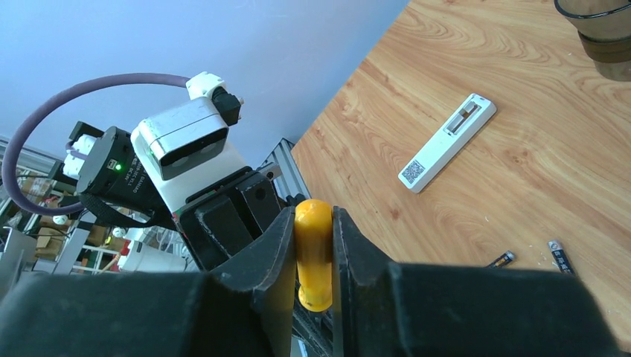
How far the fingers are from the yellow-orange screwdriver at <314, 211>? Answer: Close to 2.7 centimeters.
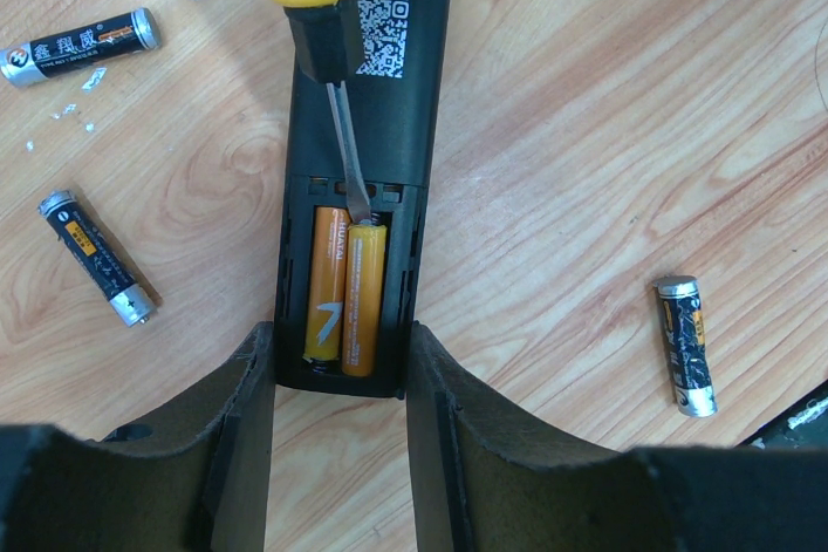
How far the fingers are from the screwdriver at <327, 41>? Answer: Close to 8.2 centimeters.
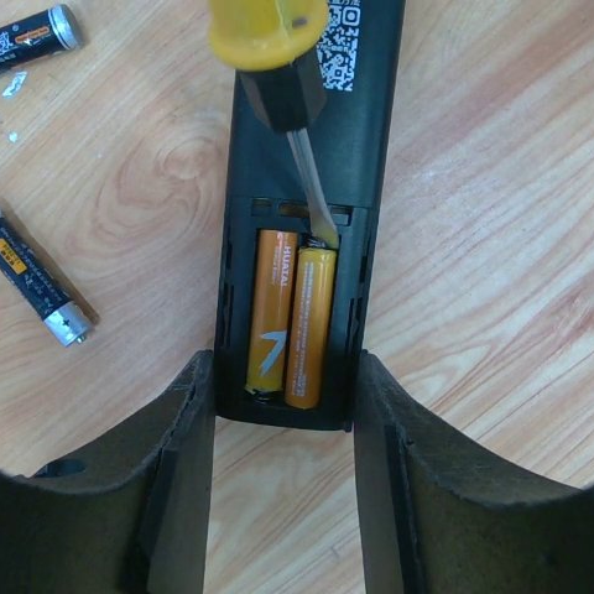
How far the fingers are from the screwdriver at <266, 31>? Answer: Close to 9.2 centimeters.
